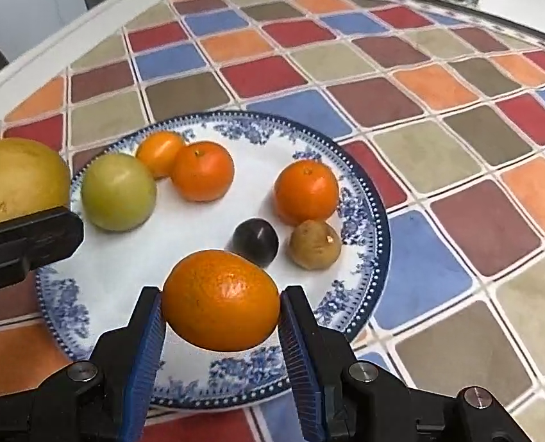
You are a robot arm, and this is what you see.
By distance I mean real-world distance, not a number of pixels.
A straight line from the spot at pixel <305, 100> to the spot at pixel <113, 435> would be 0.309 m long.
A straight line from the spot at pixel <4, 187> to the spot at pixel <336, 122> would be 0.258 m long.
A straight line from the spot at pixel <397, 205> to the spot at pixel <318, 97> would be 0.131 m long.
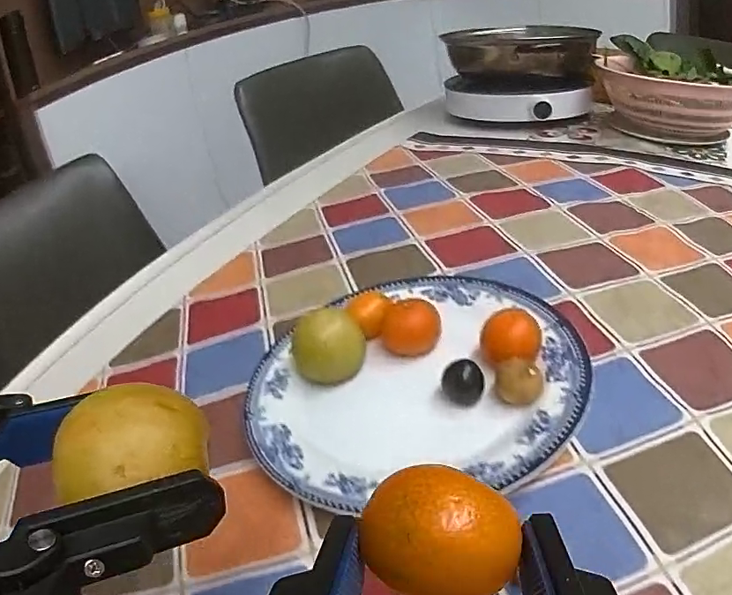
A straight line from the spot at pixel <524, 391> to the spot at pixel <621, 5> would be 1.810 m long.
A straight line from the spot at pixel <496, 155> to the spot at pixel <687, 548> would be 0.583 m long.
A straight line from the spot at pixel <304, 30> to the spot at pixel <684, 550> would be 1.514 m long.
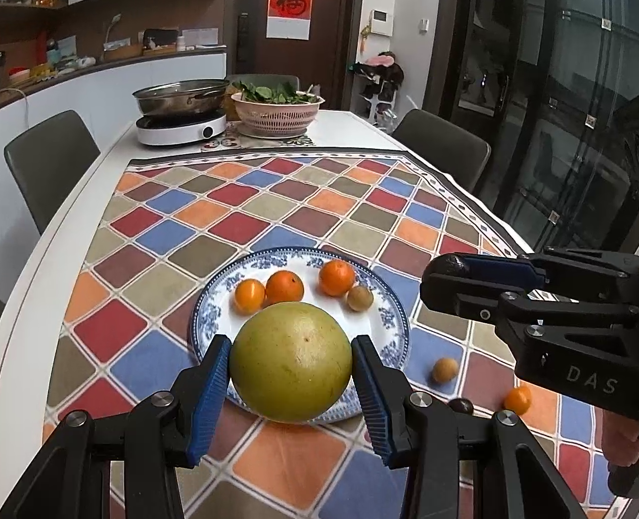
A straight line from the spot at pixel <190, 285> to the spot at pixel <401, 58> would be 2.271 m long.
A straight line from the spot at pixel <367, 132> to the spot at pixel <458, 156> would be 0.319 m long.
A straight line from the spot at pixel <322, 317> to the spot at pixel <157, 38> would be 2.138 m long.
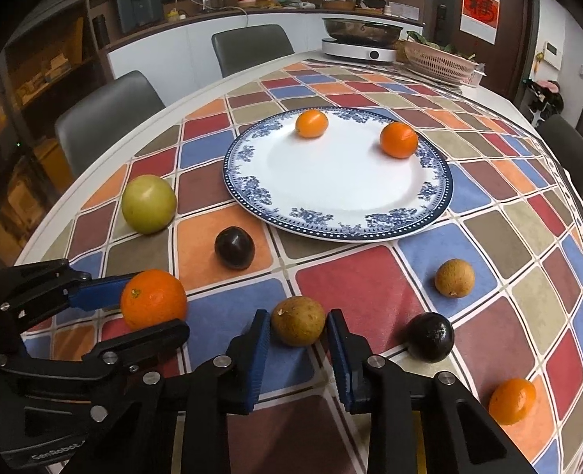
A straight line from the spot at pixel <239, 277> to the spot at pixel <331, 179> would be 0.113 m long.
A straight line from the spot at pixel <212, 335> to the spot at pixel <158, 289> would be 0.043 m long.
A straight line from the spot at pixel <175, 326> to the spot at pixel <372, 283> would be 0.117 m long.
